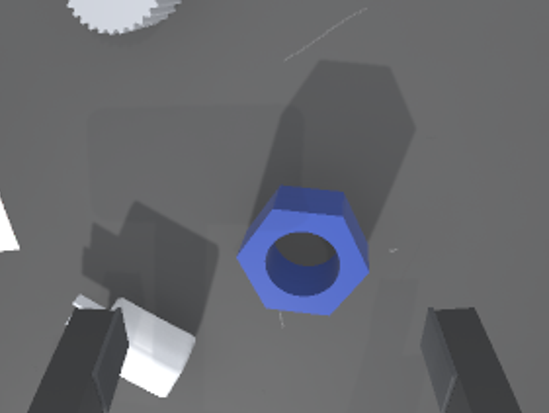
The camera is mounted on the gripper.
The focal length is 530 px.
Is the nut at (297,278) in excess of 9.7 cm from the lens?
yep
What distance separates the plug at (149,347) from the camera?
From where the picture was taken, the plug at (149,347) is about 19.9 cm away.
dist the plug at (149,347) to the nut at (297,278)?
In the real scene, the plug at (149,347) and the nut at (297,278) are separated by 6.5 cm, point to point.
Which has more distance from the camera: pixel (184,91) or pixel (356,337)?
Between pixel (184,91) and pixel (356,337), the one that lies farther from the camera is pixel (356,337).
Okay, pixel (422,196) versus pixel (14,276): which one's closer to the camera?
Between pixel (422,196) and pixel (14,276), the lens is nearest to pixel (422,196).
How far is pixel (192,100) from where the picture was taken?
The distance from the camera to pixel (192,100) is 17.7 cm.
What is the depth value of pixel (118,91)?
The distance from the camera to pixel (118,91) is 17.9 cm.
